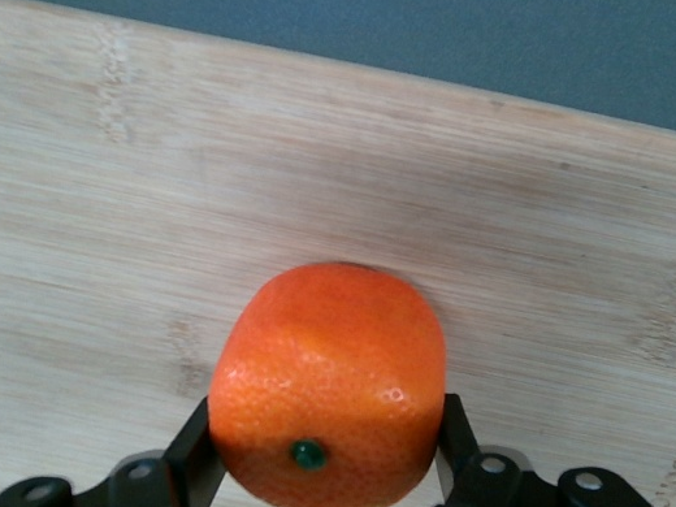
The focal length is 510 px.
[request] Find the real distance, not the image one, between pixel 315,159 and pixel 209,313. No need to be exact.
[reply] Close to 7 centimeters.
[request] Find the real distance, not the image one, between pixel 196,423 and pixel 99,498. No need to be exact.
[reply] Close to 3 centimeters.
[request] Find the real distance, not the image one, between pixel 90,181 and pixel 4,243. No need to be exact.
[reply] Close to 4 centimeters.
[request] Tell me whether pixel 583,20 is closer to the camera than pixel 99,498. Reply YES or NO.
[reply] NO.
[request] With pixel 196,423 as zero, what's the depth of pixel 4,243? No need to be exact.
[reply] 4 centimeters behind.
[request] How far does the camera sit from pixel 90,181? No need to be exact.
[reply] I'd say 16 centimeters.
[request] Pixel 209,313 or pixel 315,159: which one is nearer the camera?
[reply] That's pixel 315,159.
